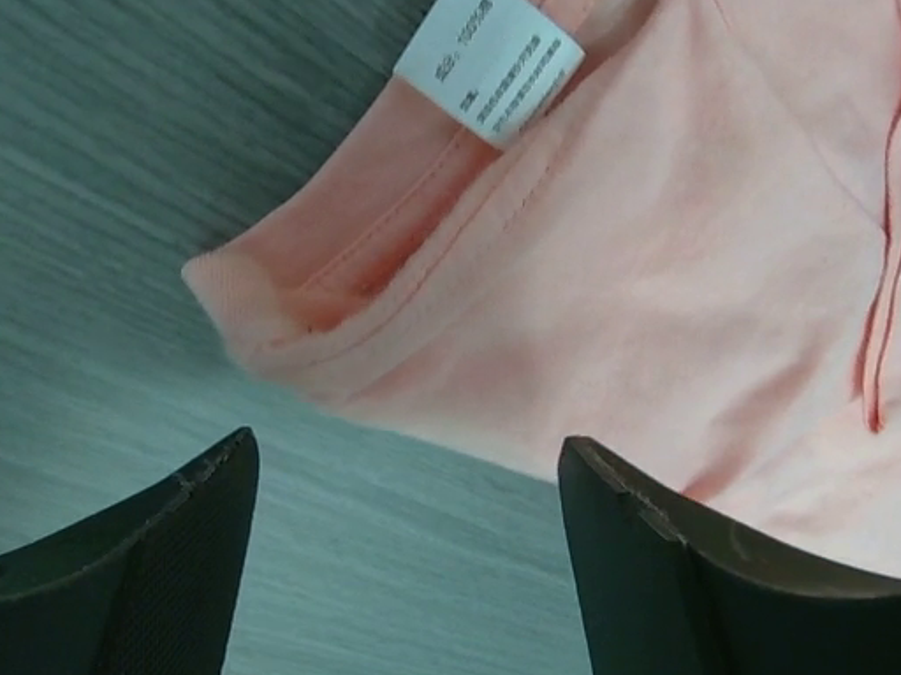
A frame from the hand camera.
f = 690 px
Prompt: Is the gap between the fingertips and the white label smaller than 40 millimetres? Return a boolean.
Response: false

